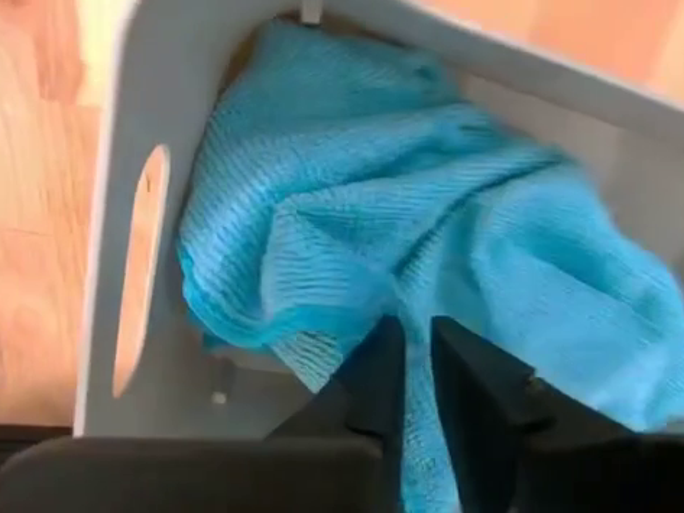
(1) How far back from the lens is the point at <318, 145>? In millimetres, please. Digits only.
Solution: 117
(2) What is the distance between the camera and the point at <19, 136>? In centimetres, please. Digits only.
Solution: 14.1
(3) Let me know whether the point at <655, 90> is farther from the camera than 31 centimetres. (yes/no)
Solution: no
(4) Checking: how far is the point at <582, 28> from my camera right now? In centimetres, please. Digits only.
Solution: 14.4
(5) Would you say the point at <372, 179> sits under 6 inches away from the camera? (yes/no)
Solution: yes
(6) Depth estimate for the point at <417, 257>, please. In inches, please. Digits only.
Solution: 4.6
